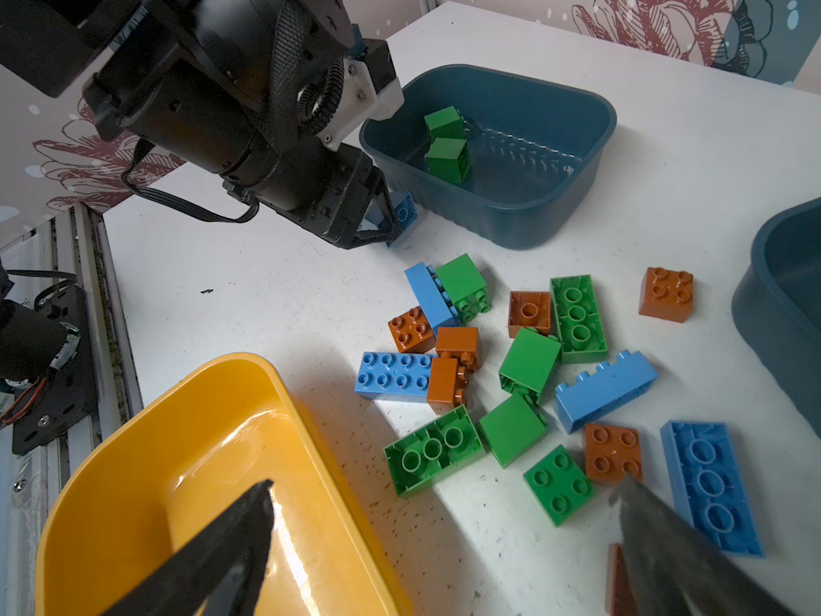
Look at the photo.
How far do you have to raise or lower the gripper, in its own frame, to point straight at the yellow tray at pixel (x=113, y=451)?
down by 11.0 centimeters
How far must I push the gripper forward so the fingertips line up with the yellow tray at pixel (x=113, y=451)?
11.3 centimeters
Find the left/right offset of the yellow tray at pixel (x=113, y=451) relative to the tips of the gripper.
left by 23.0 centimeters
